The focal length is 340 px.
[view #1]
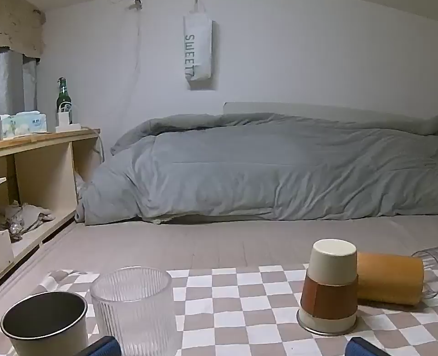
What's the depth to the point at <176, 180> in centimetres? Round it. Looks like 111 cm.
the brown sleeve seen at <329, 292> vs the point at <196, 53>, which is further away The point at <196, 53>, by depth.
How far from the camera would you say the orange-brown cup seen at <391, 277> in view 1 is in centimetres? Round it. The orange-brown cup seen at <391, 277> in view 1 sits about 40 cm away.
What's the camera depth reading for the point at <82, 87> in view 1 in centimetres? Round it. Around 143 cm.
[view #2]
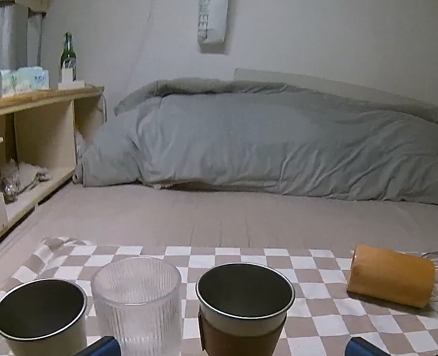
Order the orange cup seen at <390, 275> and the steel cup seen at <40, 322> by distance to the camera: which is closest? It's the steel cup.
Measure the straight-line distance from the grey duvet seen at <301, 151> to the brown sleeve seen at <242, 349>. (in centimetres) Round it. Roughly 93 cm.
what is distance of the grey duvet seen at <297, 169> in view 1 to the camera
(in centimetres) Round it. I'd estimate 117 cm.
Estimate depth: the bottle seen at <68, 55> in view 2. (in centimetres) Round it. That's 129 cm.
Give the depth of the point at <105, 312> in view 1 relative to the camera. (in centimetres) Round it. The camera is 24 cm from the point at <105, 312> in view 1.
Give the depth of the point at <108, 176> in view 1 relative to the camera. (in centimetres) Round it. I'd say 110 cm.
